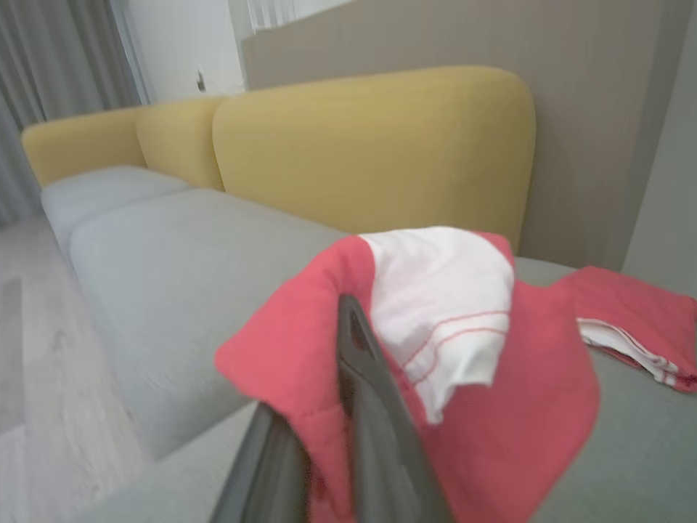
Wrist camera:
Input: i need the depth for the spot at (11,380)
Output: Somewhere near 98 centimeters.
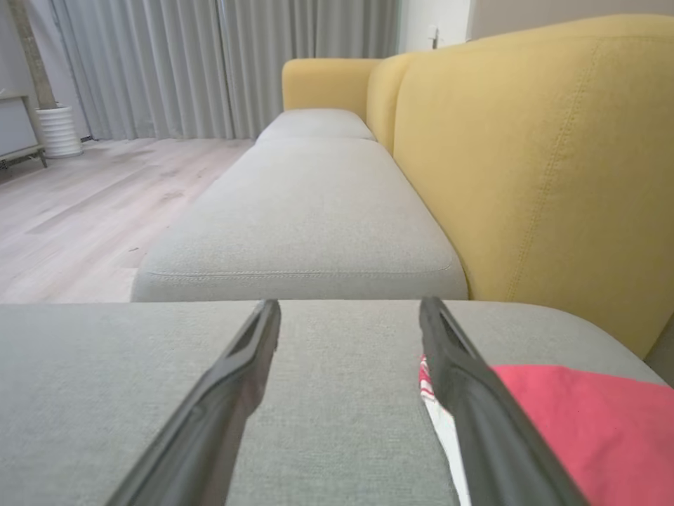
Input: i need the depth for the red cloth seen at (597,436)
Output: Somewhere near 21 centimeters.
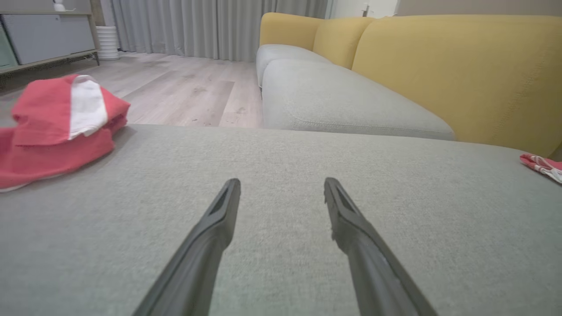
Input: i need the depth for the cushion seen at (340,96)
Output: Somewhere near 68 centimeters.
